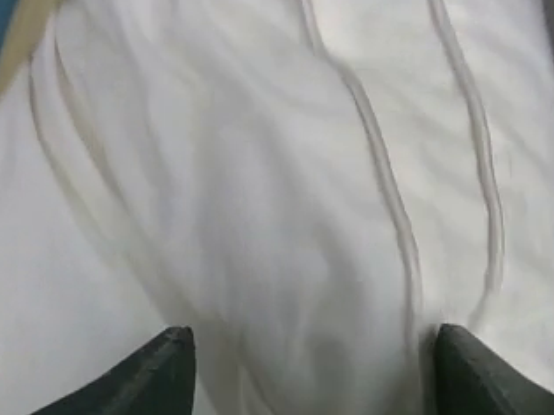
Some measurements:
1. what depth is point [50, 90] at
0.18 meters
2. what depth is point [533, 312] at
0.15 meters
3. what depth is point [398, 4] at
0.16 meters
